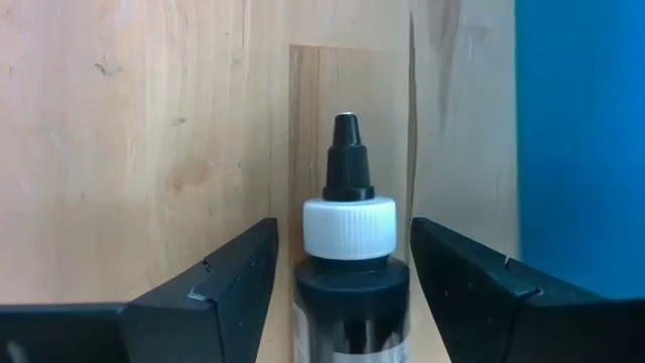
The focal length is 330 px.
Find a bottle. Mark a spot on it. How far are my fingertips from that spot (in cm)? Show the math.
Where the fingertips would meet: at (353, 237), depth ≈ 10.9 cm
Bottle: at (353, 280), depth ≈ 8.8 cm
Ahead = object depth - fingertip depth = 8.8 - 10.9 = -2.1 cm
Right of the fingertips ≈ -0.2 cm
Down from the fingertips ≈ 0.8 cm
Straight-line distance = sqrt(ahead^2 + right^2 + down^2) = sqrt((-2.1)^2 + (-0.2)^2 + 0.8^2) = 2.3 cm
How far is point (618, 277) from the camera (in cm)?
9.5
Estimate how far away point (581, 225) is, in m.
0.106
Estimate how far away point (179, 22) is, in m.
0.097
